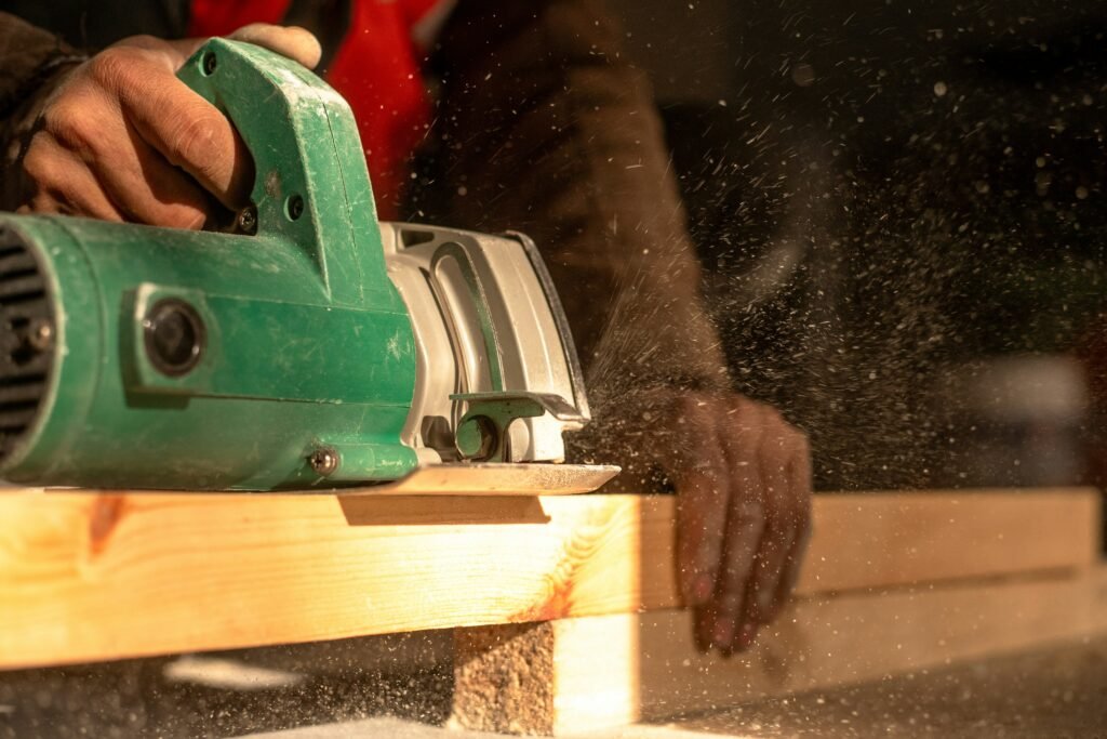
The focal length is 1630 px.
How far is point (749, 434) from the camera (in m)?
0.923
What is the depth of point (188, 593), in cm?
68.3
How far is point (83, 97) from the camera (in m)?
0.828
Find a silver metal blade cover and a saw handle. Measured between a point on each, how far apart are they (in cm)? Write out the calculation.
Silver metal blade cover: at (485, 347), depth ≈ 85.4 cm
Saw handle: at (296, 160), depth ≈ 78.4 cm
Difference in the image plane ≈ 12.5 cm
Depth difference = 85.4 - 78.4 = 7.0 cm
Total distance = √(difference in the image plane² + depth difference²) = √(12.5² + 7.0²) = 14.3 cm
